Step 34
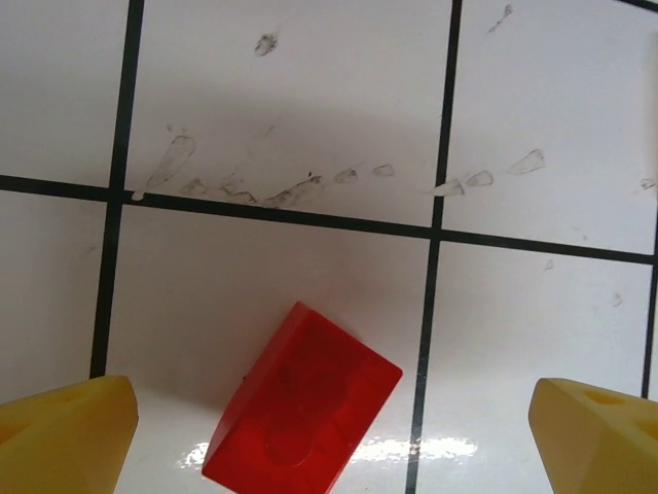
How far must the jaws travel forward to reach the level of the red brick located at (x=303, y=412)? About 0.007 m along the axis.
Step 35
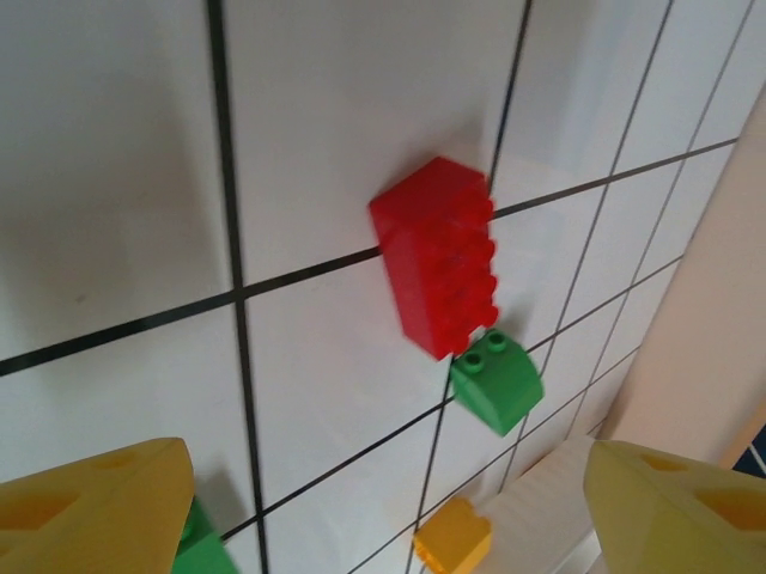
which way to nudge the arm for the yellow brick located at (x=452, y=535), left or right I'm going with right.
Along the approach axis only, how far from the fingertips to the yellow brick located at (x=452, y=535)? Approximately 0.124 m.
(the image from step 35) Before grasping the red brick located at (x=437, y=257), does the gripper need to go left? No
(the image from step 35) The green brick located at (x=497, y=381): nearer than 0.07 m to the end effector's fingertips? No
